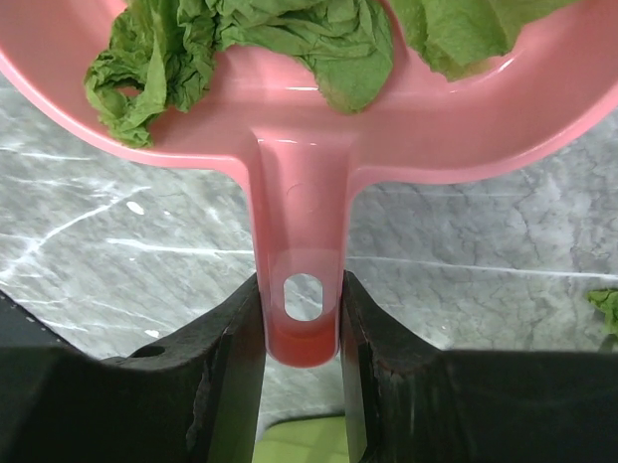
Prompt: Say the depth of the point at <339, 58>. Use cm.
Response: 9

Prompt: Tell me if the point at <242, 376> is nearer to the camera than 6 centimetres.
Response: nope

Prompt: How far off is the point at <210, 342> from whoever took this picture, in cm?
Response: 8

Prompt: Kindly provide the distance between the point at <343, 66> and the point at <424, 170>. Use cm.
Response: 3

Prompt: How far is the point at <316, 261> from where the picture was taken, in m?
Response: 0.12

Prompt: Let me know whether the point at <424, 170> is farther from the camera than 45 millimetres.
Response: yep

